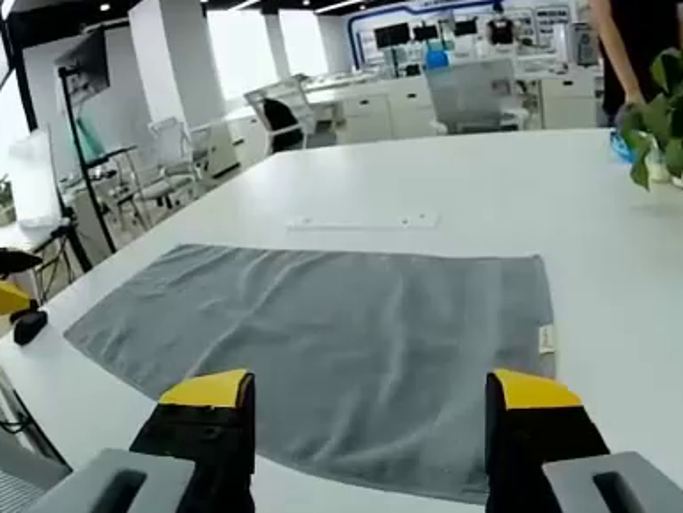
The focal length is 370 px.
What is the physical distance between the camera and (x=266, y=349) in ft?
1.38

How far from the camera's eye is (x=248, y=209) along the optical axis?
870 millimetres

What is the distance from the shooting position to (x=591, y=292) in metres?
0.36

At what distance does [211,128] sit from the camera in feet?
12.90

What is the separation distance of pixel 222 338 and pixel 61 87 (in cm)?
202.0

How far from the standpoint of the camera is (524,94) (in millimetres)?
2267

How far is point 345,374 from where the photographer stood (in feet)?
1.19

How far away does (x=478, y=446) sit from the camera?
257 mm

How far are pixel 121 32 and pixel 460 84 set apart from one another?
4.66 metres

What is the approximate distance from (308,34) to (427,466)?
6.58 m

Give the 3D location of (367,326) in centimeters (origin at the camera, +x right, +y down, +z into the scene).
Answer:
(2.9, 8.0, 42.1)

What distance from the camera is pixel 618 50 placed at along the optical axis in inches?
29.94

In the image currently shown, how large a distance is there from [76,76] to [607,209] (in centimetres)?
236.0

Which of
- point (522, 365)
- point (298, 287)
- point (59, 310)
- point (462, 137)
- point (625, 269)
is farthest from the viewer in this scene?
point (462, 137)

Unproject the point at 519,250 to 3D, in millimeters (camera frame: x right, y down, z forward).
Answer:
(243, -4, 474)

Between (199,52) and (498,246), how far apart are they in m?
4.77

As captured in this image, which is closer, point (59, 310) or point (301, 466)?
point (301, 466)

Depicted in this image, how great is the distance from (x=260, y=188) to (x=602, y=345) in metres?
0.89

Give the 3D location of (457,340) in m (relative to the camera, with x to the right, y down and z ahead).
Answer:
(0.118, 0.089, 0.368)

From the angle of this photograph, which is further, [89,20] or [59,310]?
[89,20]

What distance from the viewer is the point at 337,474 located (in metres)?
0.27

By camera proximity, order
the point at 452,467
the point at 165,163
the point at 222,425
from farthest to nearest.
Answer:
the point at 165,163 > the point at 452,467 > the point at 222,425

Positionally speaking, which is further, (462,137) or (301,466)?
(462,137)
